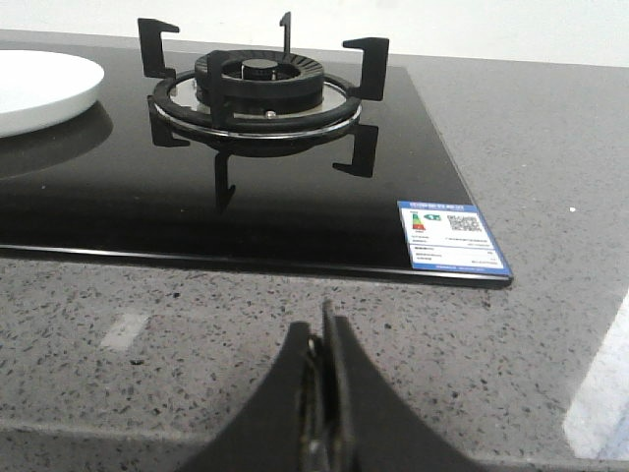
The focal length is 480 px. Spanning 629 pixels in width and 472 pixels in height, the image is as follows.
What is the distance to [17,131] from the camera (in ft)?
1.066

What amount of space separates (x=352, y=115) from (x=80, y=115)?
216mm

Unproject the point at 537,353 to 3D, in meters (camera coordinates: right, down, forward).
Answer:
(0.091, 0.052, 0.196)

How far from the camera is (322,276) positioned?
0.230m

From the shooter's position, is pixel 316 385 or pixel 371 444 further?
pixel 316 385

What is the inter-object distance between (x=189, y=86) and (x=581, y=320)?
1.171 ft

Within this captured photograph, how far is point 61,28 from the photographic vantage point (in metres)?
0.663

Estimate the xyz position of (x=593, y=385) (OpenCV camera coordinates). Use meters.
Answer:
(0.106, 0.061, 0.184)

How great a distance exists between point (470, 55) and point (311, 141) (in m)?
0.422

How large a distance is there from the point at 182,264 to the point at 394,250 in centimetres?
10.4

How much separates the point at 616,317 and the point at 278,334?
0.152m

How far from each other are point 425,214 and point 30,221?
0.208 m

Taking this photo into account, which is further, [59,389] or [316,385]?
[59,389]

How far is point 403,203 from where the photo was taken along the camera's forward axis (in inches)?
11.26

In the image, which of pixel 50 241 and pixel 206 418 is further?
pixel 50 241

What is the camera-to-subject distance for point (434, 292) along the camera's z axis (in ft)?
0.738

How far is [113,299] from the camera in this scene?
207 mm

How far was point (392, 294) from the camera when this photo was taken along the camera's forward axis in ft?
0.727

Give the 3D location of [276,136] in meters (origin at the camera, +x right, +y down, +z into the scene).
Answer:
(-0.026, -0.066, 0.359)

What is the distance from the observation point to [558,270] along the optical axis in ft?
0.810

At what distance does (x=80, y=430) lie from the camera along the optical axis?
0.155 m

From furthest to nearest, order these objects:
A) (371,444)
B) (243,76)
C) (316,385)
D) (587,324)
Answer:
1. (243,76)
2. (587,324)
3. (316,385)
4. (371,444)

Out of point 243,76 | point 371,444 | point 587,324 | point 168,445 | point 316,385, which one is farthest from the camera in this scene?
point 243,76
